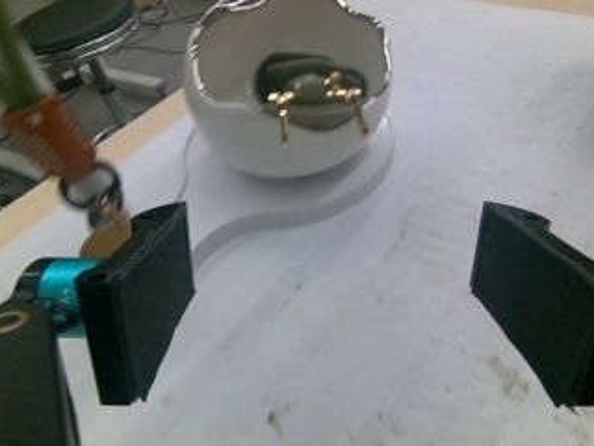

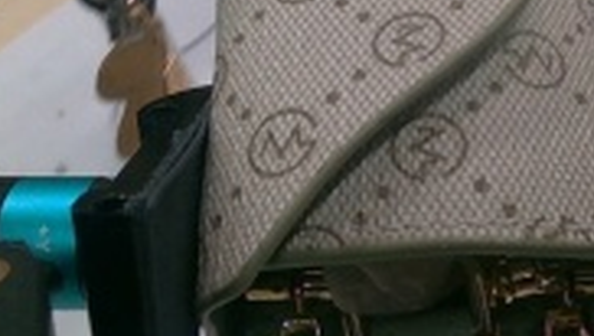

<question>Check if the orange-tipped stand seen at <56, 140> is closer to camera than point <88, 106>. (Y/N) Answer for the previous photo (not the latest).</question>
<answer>Y</answer>
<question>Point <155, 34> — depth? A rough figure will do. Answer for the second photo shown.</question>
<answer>10 inches</answer>
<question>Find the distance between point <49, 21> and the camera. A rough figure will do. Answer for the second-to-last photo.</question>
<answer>39 inches</answer>
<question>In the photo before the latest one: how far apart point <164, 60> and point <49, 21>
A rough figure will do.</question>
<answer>35 inches</answer>
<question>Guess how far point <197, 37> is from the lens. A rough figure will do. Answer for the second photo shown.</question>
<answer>13 inches</answer>
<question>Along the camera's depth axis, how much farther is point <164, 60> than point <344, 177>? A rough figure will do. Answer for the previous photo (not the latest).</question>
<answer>62 inches</answer>
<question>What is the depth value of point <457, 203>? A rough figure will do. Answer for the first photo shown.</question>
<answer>11 inches</answer>
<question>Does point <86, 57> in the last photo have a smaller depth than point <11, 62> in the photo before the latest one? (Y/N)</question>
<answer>N</answer>
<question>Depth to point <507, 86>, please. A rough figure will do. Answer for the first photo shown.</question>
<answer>14 inches</answer>
